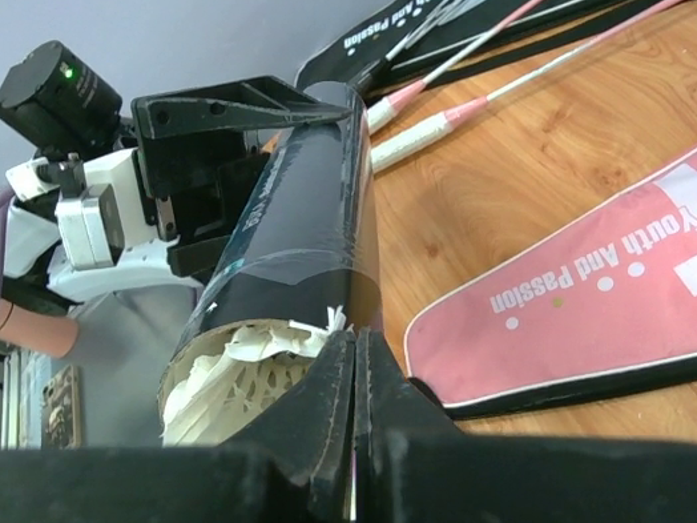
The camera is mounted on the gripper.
Q: Next: pixel (196, 293) or pixel (345, 378), which is closer to the camera?
A: pixel (345, 378)
Q: Next: pixel (390, 359) or pixel (653, 218), which is closer to the camera?
A: pixel (390, 359)
Q: Next: pixel (665, 249) or pixel (511, 470), which is closer to the camera?
A: pixel (511, 470)
